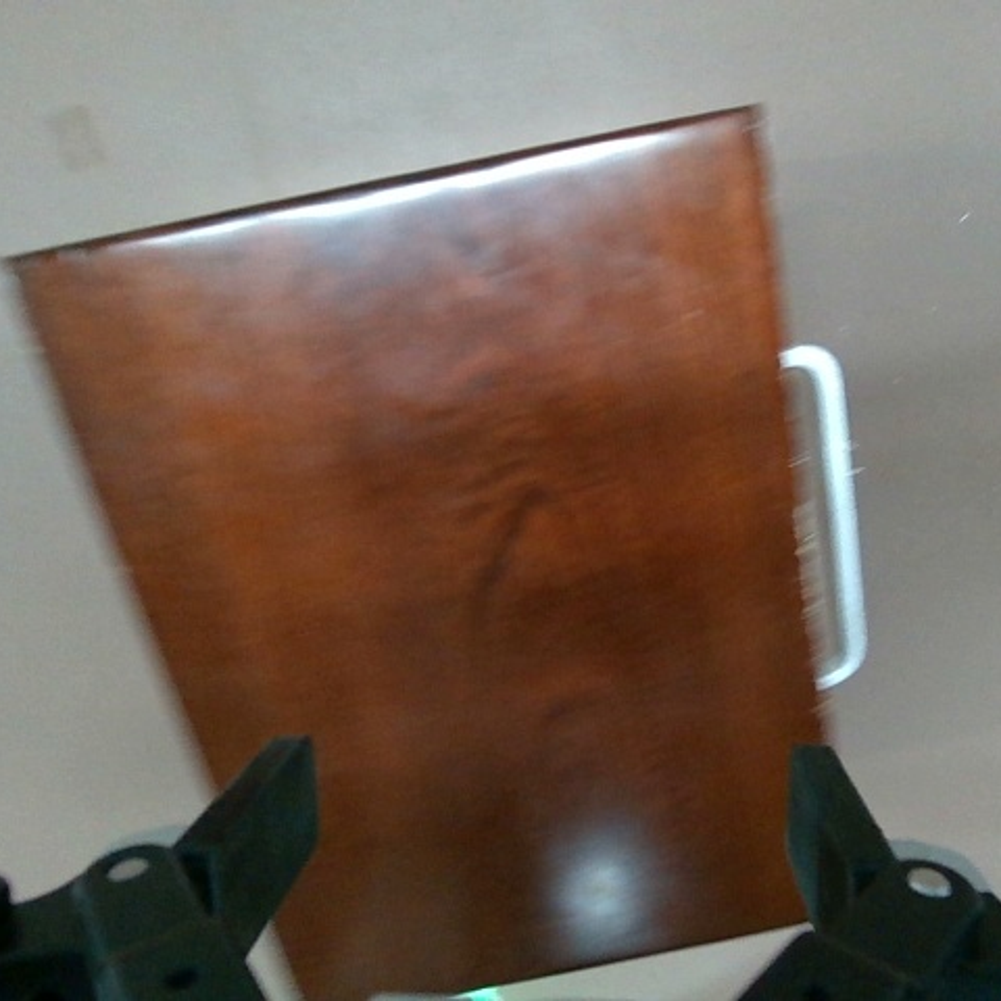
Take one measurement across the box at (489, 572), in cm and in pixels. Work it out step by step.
Actual span ≈ 30.0 cm
Edge pixels: (154, 642), (853, 498)
Span in pixels = √((853 − 154)² + (642 − 498)²) = 714 px
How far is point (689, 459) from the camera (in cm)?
29.9
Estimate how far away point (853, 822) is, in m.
0.121
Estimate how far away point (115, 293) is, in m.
0.271
